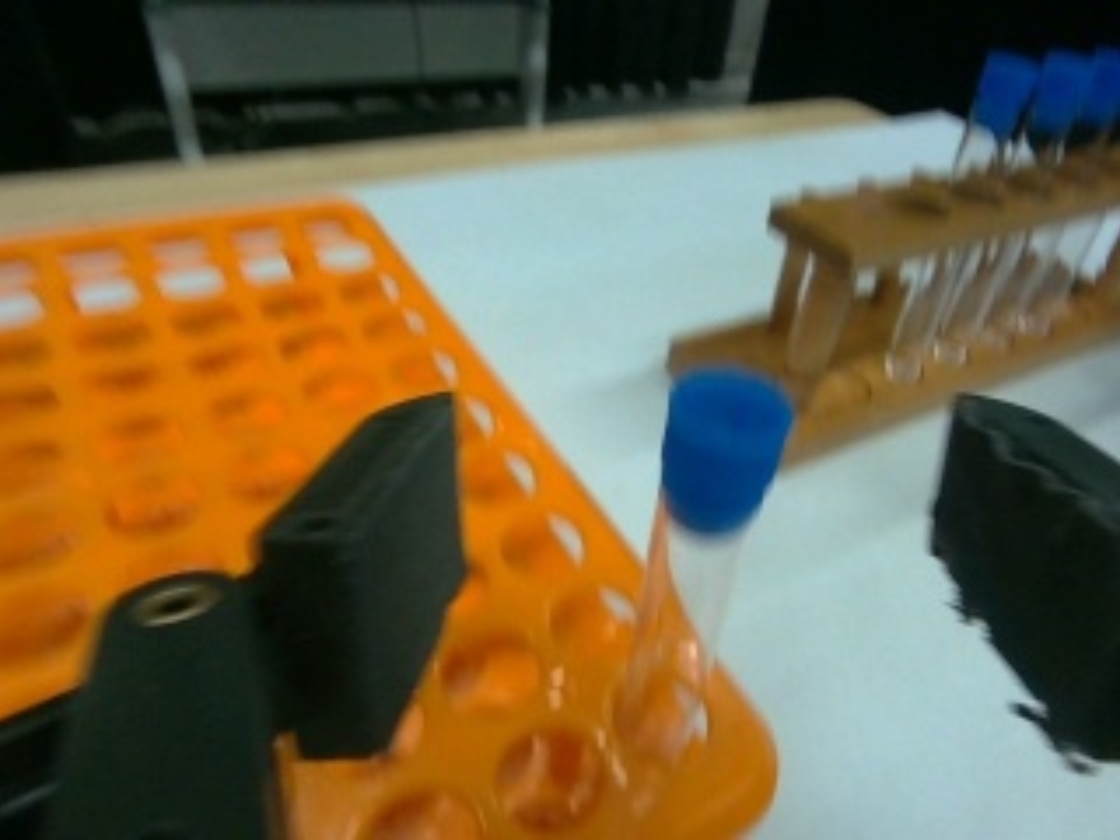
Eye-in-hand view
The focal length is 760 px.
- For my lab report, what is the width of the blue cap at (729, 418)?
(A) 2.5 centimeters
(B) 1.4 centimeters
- B
